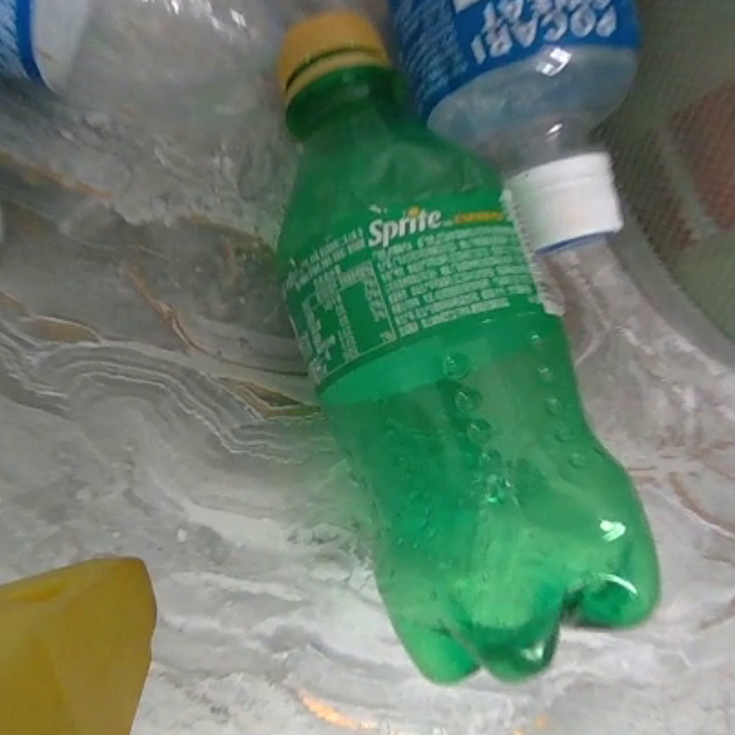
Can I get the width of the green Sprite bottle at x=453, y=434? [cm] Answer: 5.3cm
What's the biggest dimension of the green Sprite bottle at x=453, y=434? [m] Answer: 0.161m
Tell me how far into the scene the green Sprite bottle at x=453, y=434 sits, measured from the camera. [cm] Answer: 14.7cm
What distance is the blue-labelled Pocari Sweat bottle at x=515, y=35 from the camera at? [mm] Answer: 172mm
